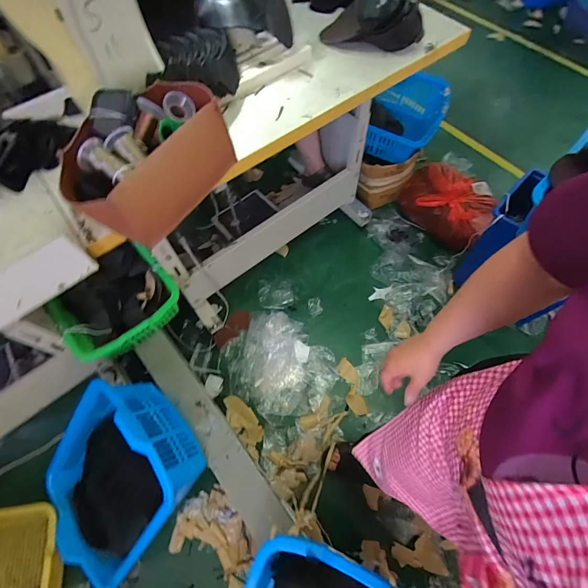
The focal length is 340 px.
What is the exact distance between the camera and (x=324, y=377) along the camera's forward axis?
1.258 m

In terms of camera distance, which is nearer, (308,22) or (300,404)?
(308,22)

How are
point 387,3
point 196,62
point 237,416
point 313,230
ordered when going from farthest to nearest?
point 313,230 > point 237,416 > point 387,3 > point 196,62

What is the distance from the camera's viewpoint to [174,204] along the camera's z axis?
0.724 meters

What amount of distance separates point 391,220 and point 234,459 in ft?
3.794

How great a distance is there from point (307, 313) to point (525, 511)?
3.829ft

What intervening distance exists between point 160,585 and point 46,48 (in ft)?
4.555

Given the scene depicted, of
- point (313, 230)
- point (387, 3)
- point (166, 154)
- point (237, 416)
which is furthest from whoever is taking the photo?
point (313, 230)

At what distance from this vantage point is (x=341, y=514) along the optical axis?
1.386 metres

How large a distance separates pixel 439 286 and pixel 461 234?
0.260 metres

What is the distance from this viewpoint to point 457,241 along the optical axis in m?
1.484

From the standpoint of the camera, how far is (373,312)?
53.82 inches

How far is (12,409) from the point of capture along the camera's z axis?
1.122 meters

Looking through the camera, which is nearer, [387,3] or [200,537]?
[387,3]

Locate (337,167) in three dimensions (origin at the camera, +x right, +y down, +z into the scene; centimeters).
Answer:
(18.4, -53.5, 143.7)

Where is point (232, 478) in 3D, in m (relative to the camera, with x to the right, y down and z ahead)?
(-0.169, 0.506, 0.928)

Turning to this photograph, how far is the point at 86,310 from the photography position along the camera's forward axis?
1040 mm

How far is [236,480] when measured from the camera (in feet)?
3.044

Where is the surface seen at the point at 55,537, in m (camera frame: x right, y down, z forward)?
(-0.667, 0.682, 0.946)

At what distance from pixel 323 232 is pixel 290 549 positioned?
114.7 cm

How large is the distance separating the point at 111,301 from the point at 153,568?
0.819 metres

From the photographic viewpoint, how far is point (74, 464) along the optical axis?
1031 mm

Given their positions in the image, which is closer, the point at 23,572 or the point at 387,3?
the point at 387,3
